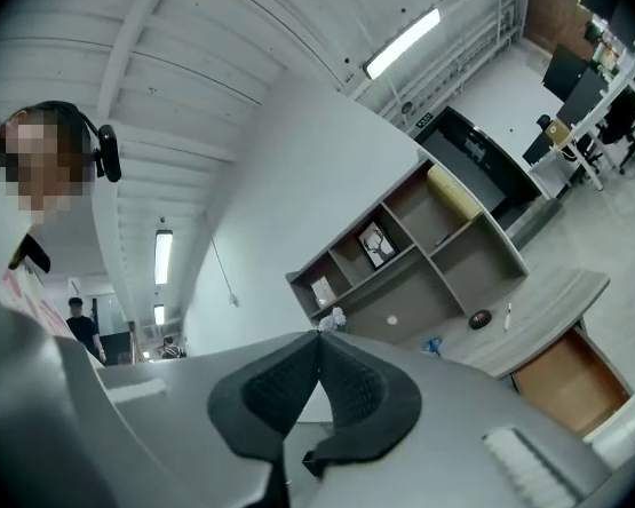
- Tell me the distance between the camera and the surface at (333, 229). Use centimeters.
- 93.7cm or so.
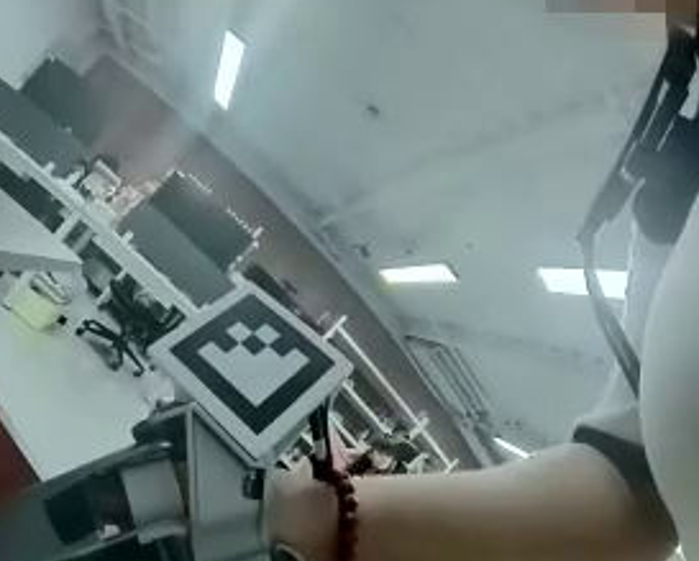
- Tell me the distance between the camera and the surface at (188, 67). Use centimeters.
- 408.8cm or so.
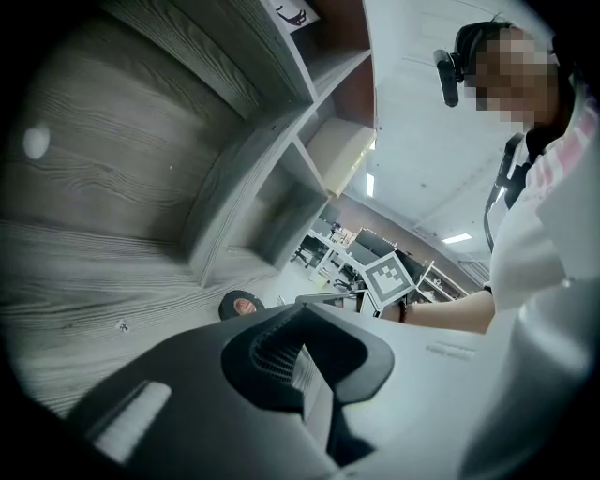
- Tell me the distance between the camera and the black tape roll located at (243, 306). Use centimeters.
- 19.7cm or so.
